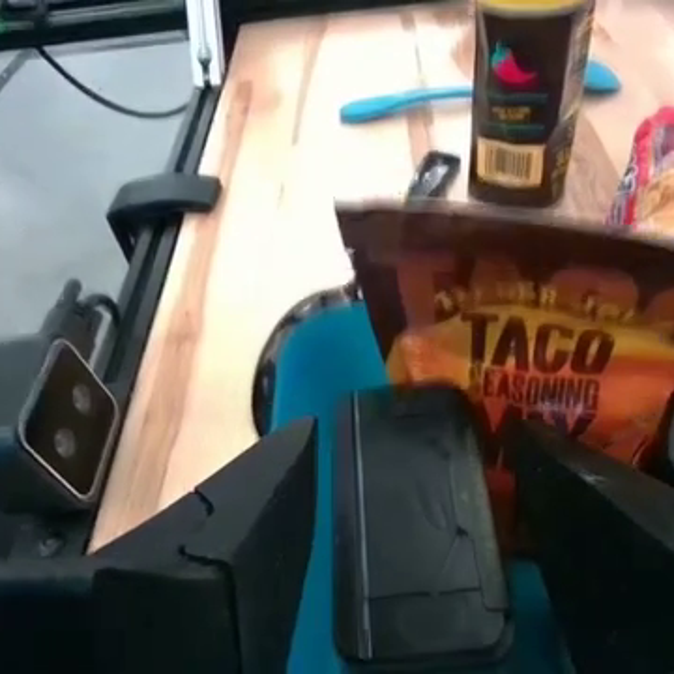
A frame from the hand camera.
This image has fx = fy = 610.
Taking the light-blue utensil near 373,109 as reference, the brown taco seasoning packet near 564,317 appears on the right side in the photo.
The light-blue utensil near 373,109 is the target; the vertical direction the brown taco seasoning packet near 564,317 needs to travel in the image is up.
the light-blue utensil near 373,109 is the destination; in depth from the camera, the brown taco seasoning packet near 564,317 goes farther
